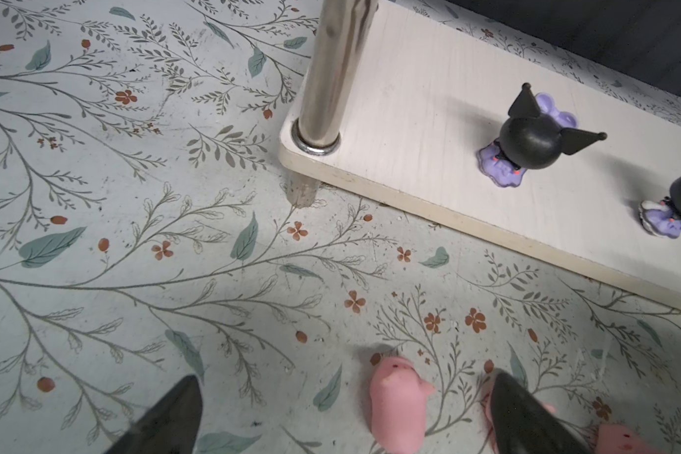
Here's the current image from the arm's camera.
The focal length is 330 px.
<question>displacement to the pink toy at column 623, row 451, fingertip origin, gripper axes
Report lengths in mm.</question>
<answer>Right 172mm / down 131mm / forward 56mm.</answer>
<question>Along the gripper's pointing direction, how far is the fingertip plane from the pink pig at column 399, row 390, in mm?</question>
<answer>59mm.</answer>
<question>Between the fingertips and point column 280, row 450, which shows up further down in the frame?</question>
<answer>Point column 280, row 450.</answer>
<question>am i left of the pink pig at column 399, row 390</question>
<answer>Yes.</answer>
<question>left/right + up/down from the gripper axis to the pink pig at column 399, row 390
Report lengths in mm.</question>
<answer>Right 31mm / down 80mm.</answer>
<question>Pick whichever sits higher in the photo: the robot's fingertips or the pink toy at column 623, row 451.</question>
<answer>The robot's fingertips.</answer>
